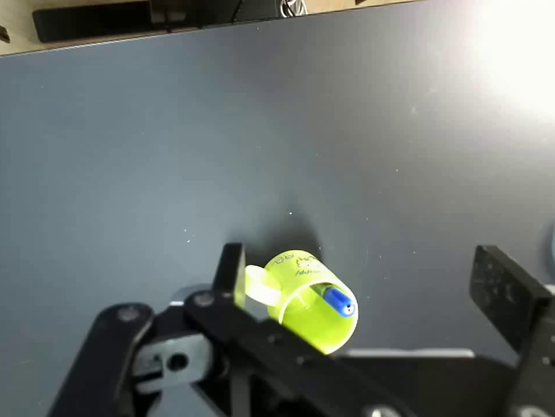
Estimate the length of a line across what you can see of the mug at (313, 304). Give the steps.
Actual span ≈ 12.2 cm
Edges: (268, 263), (349, 338)
Span in pixels = √((349 - 268)² + (338 - 263)²) = 110 px
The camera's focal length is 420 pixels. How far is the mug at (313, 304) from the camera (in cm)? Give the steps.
Depth = focal length × actual span / span in pixels = 420 × 12.2 / 110 = 46.6 cm
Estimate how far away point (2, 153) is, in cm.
39.7
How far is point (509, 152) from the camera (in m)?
0.56
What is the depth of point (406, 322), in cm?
58.5
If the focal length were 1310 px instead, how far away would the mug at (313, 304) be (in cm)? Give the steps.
Depth = focal length × actual span / span in pixels = 1310 × 12.2 / 110 = 145.3 cm
